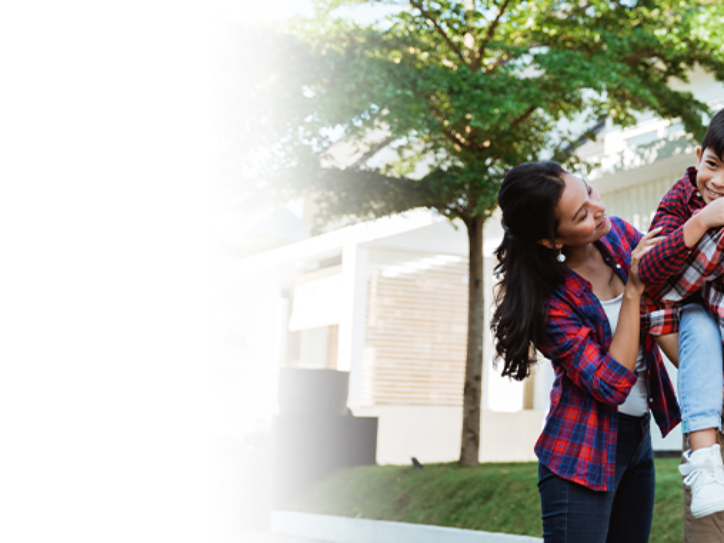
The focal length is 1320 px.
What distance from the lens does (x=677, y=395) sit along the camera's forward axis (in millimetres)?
2263

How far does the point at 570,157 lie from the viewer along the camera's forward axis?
9523 millimetres

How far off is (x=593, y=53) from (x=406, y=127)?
1801 mm

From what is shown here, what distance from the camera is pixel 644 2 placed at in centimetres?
868

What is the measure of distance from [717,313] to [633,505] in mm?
424

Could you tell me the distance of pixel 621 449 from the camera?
242 cm

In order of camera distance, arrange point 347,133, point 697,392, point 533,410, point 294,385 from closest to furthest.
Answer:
1. point 697,392
2. point 347,133
3. point 294,385
4. point 533,410

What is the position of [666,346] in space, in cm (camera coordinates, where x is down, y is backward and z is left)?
(13, -238, -54)

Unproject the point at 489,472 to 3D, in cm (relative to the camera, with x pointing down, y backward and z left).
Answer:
(130, -868, -83)

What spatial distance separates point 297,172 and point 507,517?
2501mm

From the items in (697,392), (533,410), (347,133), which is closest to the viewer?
(697,392)

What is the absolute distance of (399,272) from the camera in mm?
14819

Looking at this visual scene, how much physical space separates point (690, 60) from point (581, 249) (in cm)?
676

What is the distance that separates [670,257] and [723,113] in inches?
15.3

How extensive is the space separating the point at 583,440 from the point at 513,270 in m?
0.33

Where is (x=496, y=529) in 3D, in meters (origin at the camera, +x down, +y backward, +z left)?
(1.42, -7.36, -0.74)

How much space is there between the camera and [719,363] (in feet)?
7.34

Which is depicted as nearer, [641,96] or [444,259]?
[641,96]

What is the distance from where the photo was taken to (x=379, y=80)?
7567 millimetres

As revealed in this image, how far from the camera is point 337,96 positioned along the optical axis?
24.5 feet

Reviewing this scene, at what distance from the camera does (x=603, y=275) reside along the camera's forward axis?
2505mm

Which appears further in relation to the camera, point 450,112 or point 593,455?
point 450,112

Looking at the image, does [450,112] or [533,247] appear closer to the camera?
[533,247]
